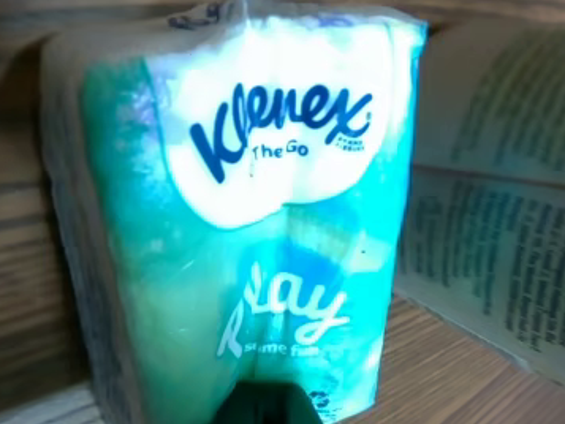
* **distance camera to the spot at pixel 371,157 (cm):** 7.8
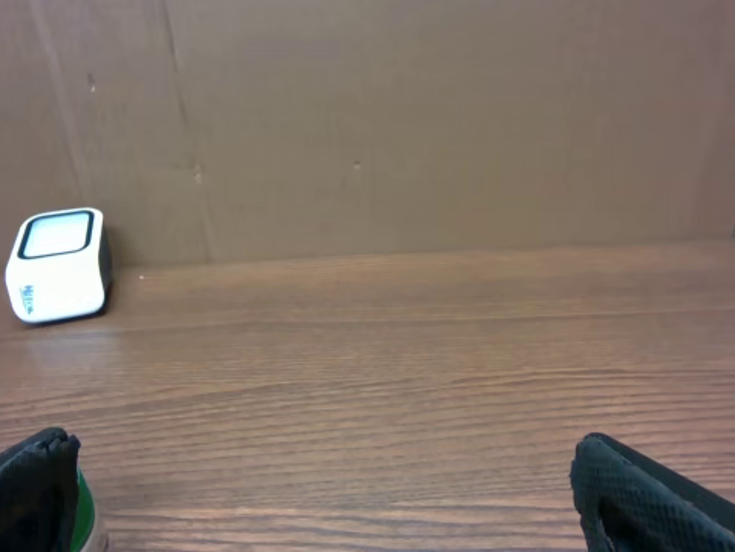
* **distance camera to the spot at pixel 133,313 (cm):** 52.0
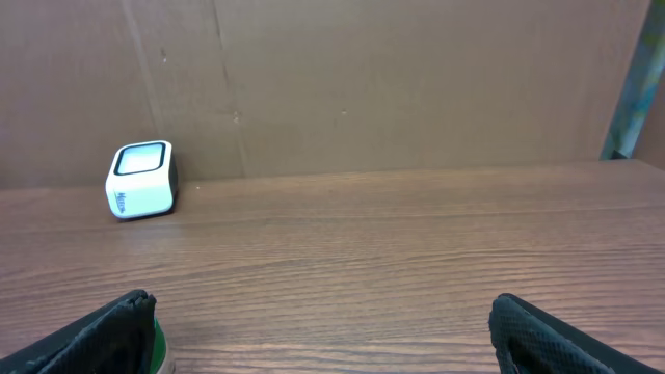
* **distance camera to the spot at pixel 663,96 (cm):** 56.7
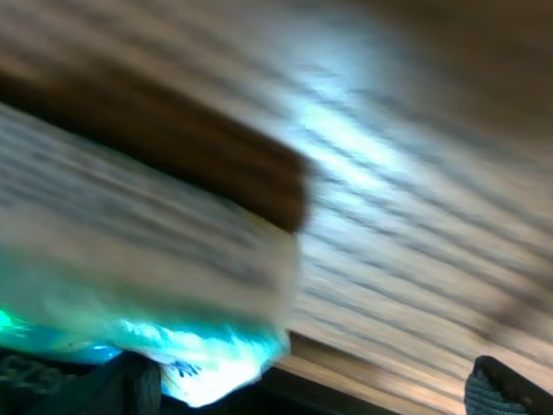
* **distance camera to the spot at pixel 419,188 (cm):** 7.1
